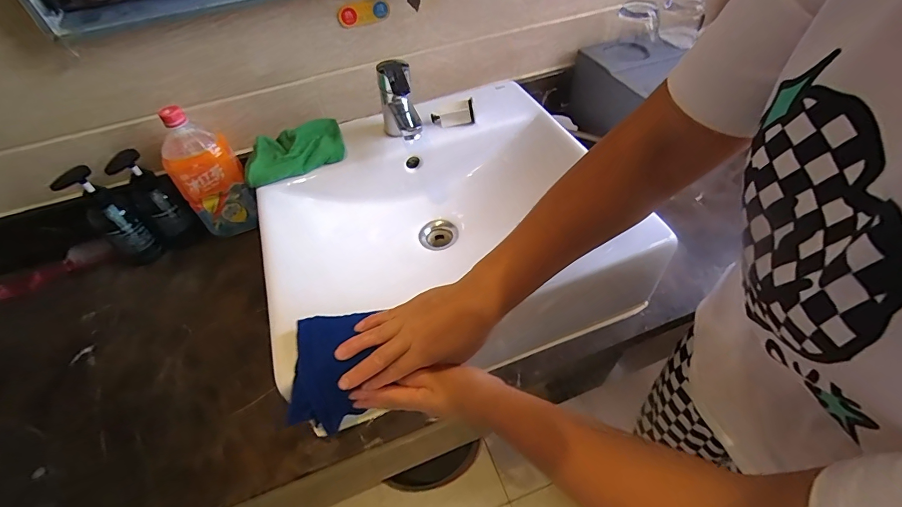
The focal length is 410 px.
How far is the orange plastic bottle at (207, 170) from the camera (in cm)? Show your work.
Endpoints: (164, 107), (246, 231)
Physical size ≈ 24.0 cm
Apparent size = sqrt((246 - 164)^2 + (231 - 107)^2) = 149 px
Depth = focal length * physical size / apparent size = 410 * 24.0 / 149 = 66.0 cm
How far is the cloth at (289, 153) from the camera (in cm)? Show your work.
Endpoints: (245, 165), (342, 137)
Physical size ≈ 15.3 cm
Apparent size = sqrt((342 - 245)^2 + (165 - 137)^2) = 101 px
Depth = focal length * physical size / apparent size = 410 * 15.3 / 101 = 62.1 cm
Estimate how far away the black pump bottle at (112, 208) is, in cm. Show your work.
Endpoints: (64, 172), (155, 258)
Physical size ≈ 20.0 cm
Apparent size = sqrt((155 - 64)^2 + (258 - 172)^2) = 125 px
Depth = focal length * physical size / apparent size = 410 * 20.0 / 125 = 65.6 cm
